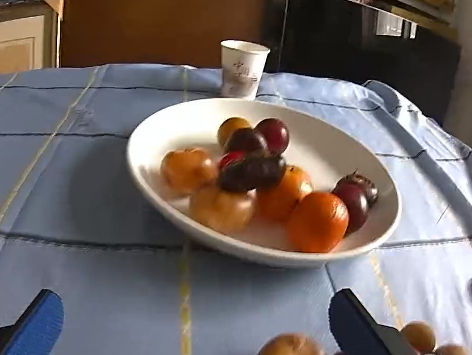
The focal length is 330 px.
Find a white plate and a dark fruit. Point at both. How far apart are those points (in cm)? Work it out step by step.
White plate: at (322, 149), depth ≈ 35.7 cm
Dark fruit: at (272, 128), depth ≈ 32.3 cm
Difference across the image ≈ 7.0 cm
Depth difference = 35.7 − 32.3 = 3.4 cm
Distance = √(difference across the image² + depth difference²) = √(7.0² + 3.4²) = 7.8 cm
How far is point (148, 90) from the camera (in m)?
0.48
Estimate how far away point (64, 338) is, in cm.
17.4
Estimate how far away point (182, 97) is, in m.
0.47
